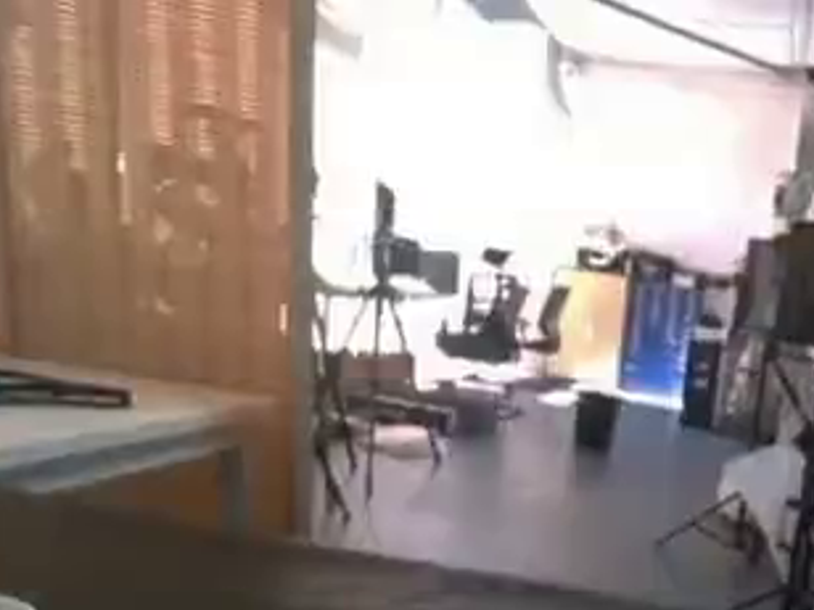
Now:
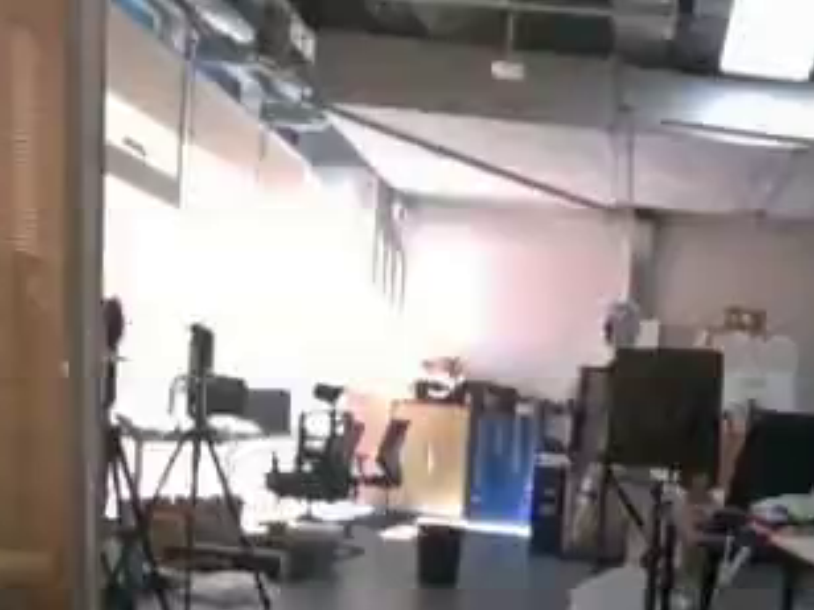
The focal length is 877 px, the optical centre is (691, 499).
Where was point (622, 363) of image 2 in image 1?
[793, 236]
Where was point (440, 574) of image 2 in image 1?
[595, 440]
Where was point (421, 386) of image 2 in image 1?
[582, 253]
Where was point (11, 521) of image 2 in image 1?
[236, 367]
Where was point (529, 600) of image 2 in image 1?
[681, 472]
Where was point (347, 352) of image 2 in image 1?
[516, 217]
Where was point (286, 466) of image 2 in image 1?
[455, 327]
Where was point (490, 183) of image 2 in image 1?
[661, 41]
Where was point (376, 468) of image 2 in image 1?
[537, 333]
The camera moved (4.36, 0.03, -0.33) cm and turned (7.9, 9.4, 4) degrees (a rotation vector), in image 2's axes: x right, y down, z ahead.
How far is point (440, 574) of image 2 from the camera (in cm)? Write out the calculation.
Same point in image 1: (595, 440)
Lens distortion: small
Without the rotation = (595, 440) rotated by (-7.9, -9.4, -4) degrees = (445, 574)
Disparity in x = 445 - 440 = 5 px, too small to triangulate
Estimated depth ≈ 526.3 cm
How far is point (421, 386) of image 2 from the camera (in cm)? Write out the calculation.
Same point in image 1: (582, 253)
Lens distortion: small
Without the rotation = (582, 253) rotated by (-7.9, -9.4, -4) degrees = (424, 386)
Disparity in x = 424 - 421 = 3 px, too small to triangulate
Estimated depth ≈ 708.8 cm
